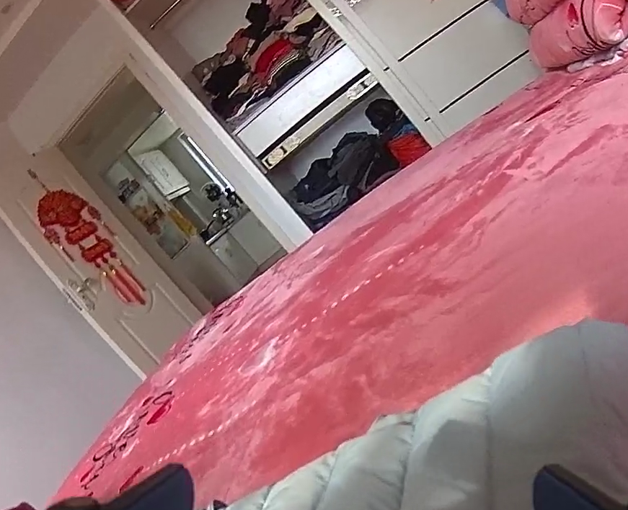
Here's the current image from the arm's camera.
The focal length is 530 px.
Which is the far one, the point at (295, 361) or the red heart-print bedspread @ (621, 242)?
the point at (295, 361)

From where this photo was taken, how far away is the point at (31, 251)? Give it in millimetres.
roughly 2485 mm

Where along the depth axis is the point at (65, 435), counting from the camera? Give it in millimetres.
roughly 2023 mm

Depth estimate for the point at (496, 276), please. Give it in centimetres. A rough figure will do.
roughly 41 cm

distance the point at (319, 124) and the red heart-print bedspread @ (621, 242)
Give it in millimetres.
roughly 2199 mm

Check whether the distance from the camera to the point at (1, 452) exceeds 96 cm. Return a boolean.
true

